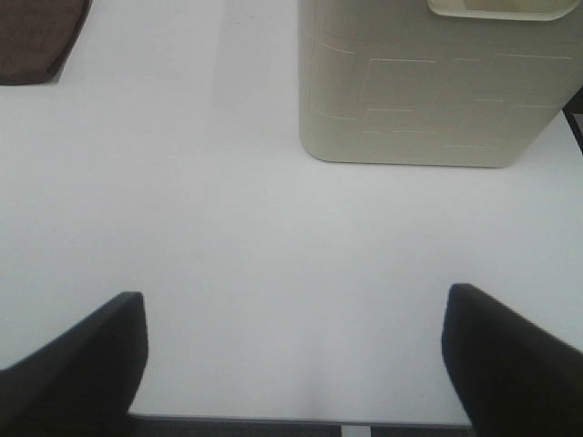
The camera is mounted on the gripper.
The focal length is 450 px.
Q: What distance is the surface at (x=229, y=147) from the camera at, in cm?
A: 43.3 cm
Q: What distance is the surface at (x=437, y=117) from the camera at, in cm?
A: 36.3 cm
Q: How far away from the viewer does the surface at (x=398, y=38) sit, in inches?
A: 11.6 in
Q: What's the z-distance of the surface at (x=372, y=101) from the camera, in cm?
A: 34.8 cm
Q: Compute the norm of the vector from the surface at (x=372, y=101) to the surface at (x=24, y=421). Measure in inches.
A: 12.5 in
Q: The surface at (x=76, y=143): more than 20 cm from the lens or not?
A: yes
